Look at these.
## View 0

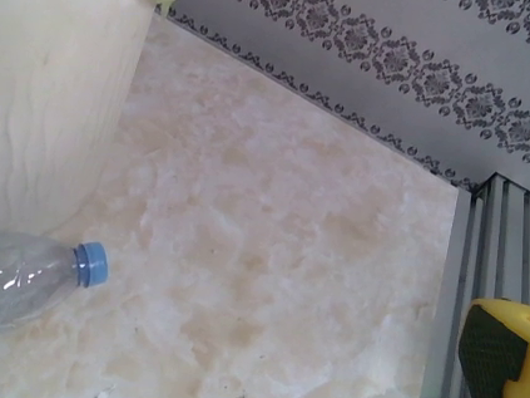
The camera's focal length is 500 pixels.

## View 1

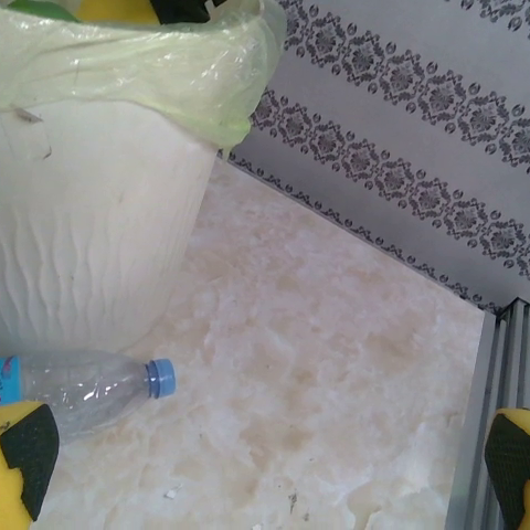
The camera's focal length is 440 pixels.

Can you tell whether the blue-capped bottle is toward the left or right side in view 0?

Left.

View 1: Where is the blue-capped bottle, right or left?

Left.

